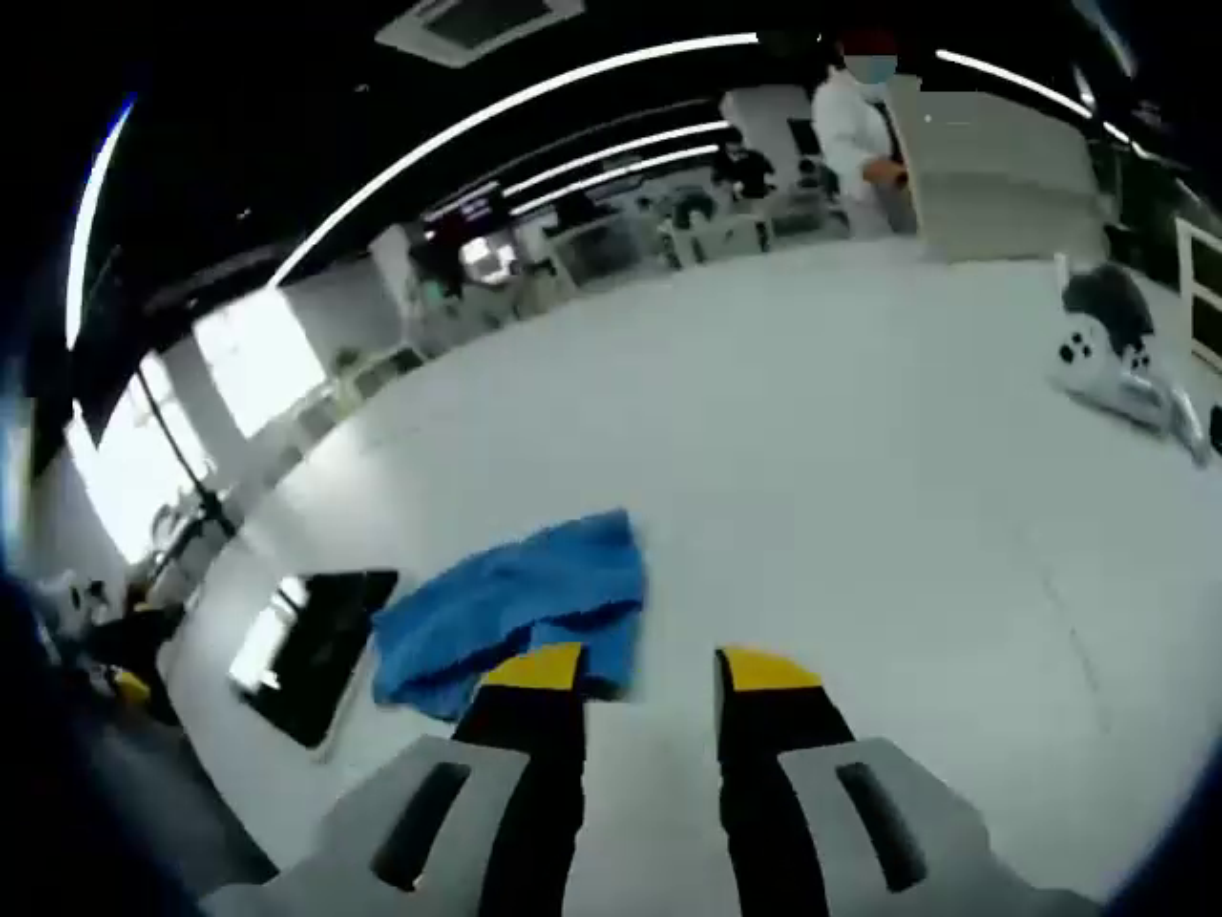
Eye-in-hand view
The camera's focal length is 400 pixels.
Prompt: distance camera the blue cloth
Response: 19.6 cm

